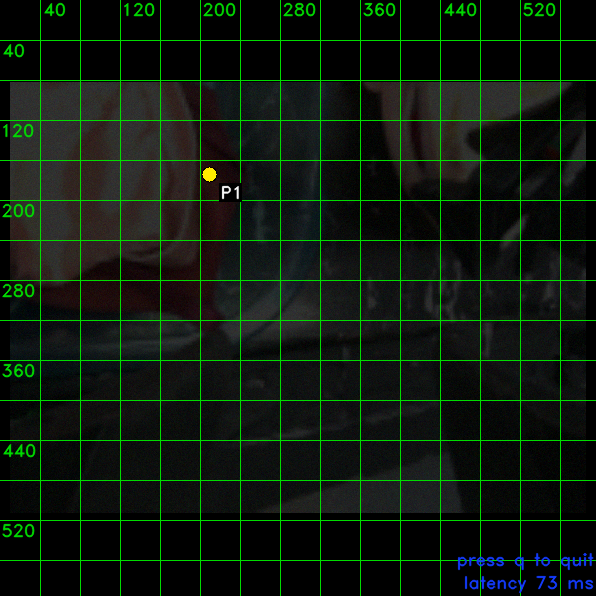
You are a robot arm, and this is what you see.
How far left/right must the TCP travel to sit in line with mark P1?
left by 0.068 m
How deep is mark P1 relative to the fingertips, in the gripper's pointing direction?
0.123 m
